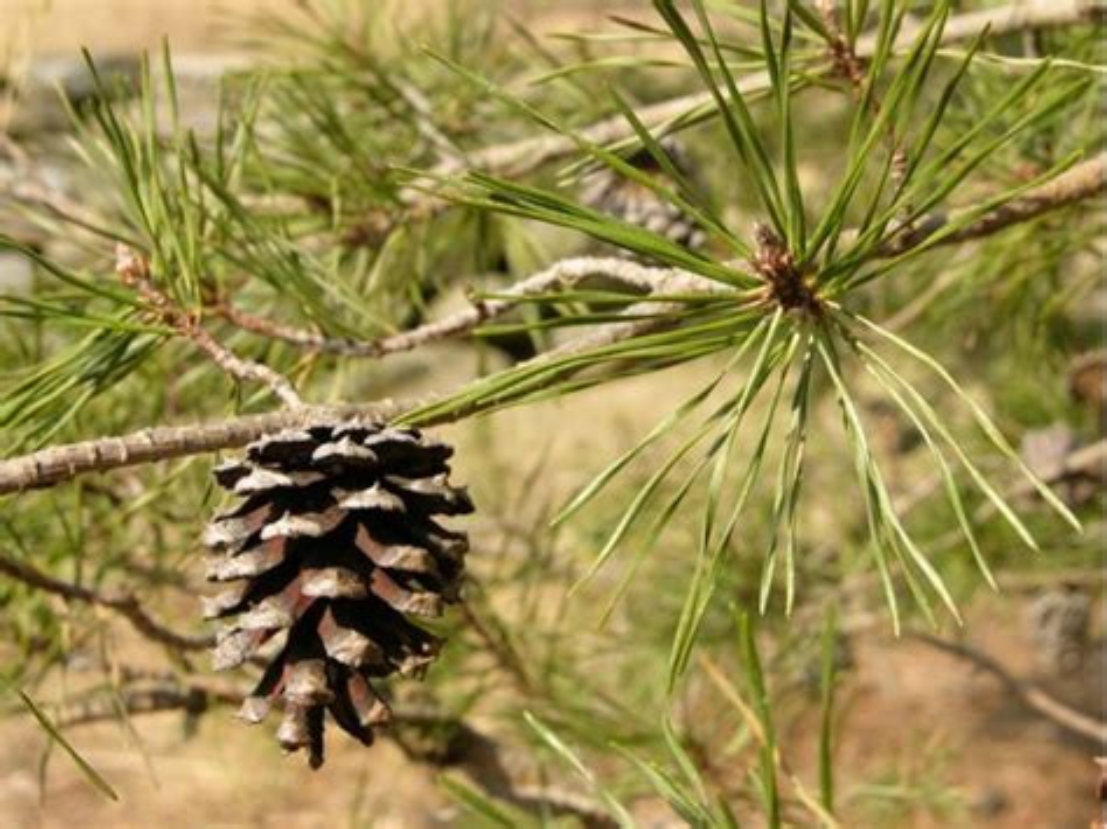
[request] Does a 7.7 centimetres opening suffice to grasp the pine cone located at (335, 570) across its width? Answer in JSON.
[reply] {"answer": true}
